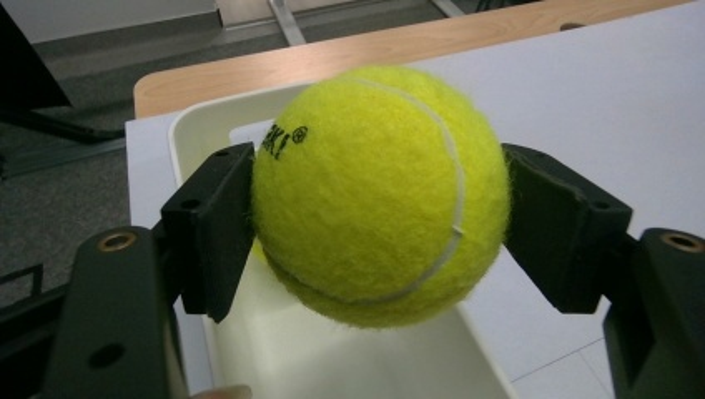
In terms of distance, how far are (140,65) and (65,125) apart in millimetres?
439

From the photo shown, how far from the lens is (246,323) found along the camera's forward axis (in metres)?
0.224

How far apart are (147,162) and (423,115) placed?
0.982 feet

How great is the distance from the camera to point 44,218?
3.398 ft

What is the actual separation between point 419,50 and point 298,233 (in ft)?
1.414

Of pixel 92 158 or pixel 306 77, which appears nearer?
pixel 306 77

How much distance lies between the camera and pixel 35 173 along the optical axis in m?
1.122

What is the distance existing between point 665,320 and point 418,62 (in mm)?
379

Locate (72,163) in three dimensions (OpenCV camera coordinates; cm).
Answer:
(-90.1, -11.6, 115.1)

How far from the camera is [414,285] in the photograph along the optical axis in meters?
0.067

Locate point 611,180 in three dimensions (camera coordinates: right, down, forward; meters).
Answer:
(0.221, -0.017, 0.307)

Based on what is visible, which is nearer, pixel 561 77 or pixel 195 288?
pixel 195 288

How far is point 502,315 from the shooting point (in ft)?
0.772

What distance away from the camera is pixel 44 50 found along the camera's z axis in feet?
4.813

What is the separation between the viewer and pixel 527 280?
251 millimetres

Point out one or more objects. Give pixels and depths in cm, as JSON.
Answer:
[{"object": "yellow-green tennis ball", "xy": [378, 192], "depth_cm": 6.2}, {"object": "white plastic bin", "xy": [193, 125], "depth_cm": 20.6}]

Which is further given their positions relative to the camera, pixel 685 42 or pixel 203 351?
pixel 685 42

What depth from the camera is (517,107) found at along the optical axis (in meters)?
0.357
